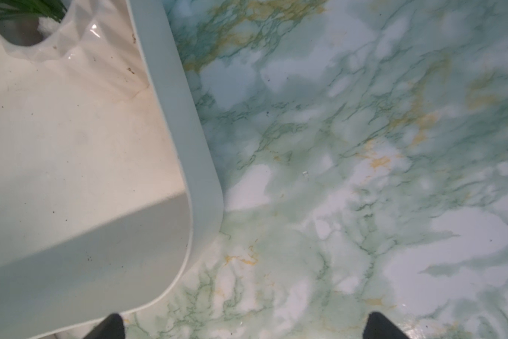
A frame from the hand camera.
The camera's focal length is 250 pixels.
Operator: If the gripper's lateral error is its position minus the potted gypsophila at (56, 16)'s, with rightward positive in the camera view, is that error positive or negative?
(A) negative
(B) positive
Robot: (B) positive
Operator: Of the gripper's left or right sides in the wrist camera view, which one lacks the potted gypsophila at (56, 16)?
(A) left
(B) right
Robot: (B) right
